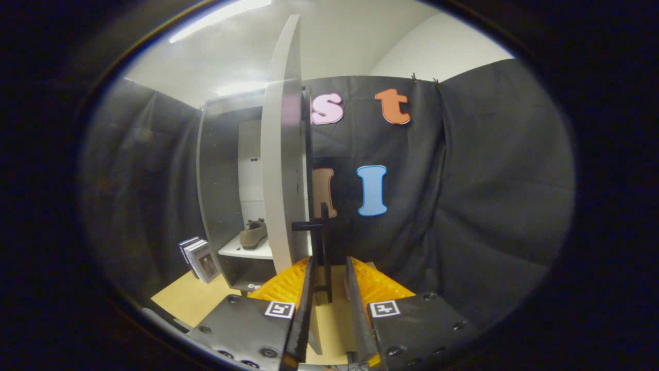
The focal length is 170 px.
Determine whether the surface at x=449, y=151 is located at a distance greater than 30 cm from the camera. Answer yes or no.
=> Yes.
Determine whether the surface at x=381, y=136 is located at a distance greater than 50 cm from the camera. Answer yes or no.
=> Yes.
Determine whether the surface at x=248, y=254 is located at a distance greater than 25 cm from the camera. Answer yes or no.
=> Yes.
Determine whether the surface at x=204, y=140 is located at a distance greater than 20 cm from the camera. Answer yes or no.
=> Yes.
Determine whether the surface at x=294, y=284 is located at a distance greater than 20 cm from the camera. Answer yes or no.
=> No.
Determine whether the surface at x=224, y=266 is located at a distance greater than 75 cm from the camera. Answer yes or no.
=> No.
